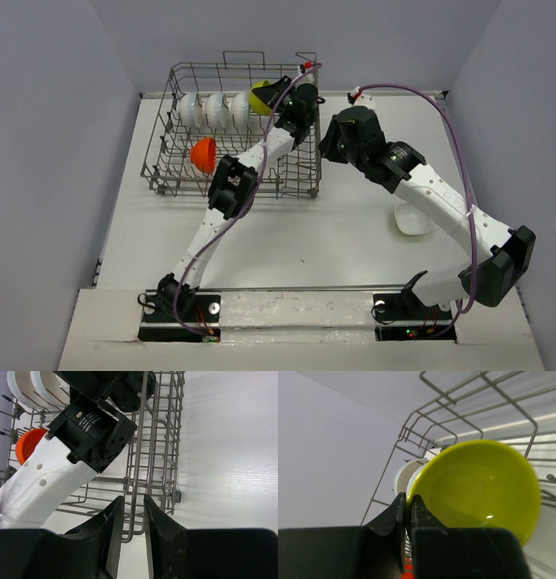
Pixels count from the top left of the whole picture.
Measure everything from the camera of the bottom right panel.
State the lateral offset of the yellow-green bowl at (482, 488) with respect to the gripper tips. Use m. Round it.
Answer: From here, 0.07 metres to the right.
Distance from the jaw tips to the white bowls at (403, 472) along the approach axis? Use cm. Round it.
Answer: That'd be 14 centimetres.
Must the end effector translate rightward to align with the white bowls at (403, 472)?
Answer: no
